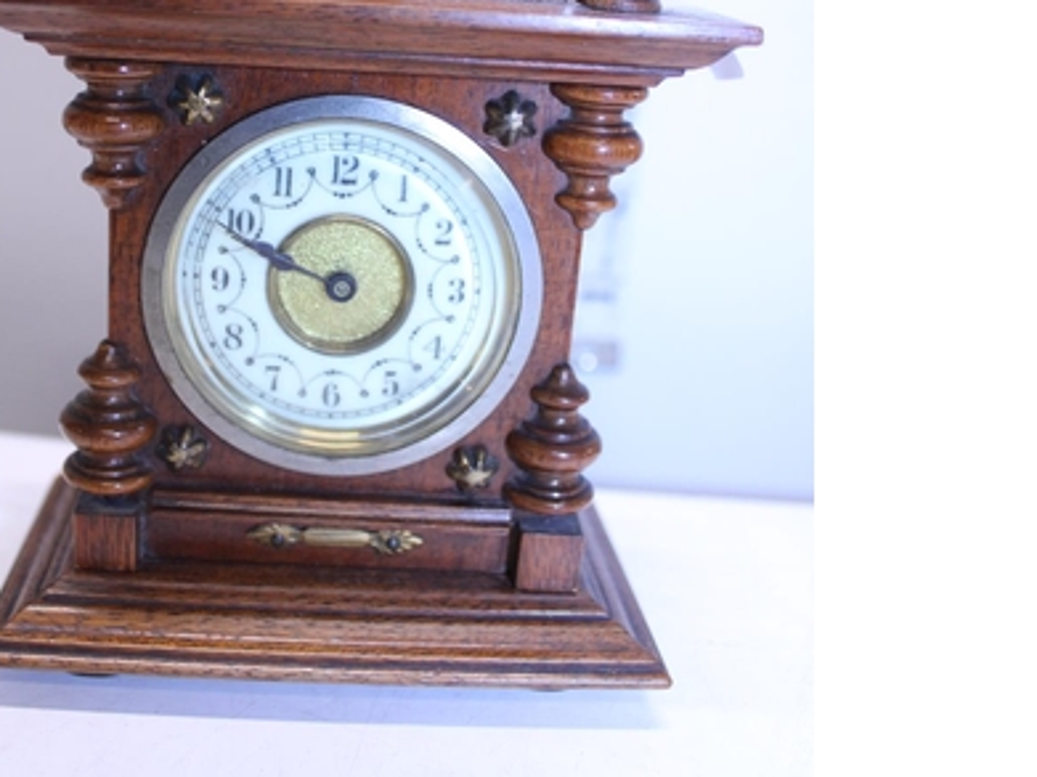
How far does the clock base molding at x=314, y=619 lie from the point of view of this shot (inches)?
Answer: Looks like 15.7 in.
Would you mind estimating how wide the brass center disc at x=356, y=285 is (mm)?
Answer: I'd put it at 31 mm.
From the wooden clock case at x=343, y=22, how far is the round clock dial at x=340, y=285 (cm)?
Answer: I'd say 6.2 cm.
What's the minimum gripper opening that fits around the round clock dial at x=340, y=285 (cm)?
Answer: Best guess: 8.4 cm.
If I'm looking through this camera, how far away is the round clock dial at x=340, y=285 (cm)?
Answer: Somewhere near 40.3 cm.
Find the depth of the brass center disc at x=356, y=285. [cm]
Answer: I'd say 40.4 cm.
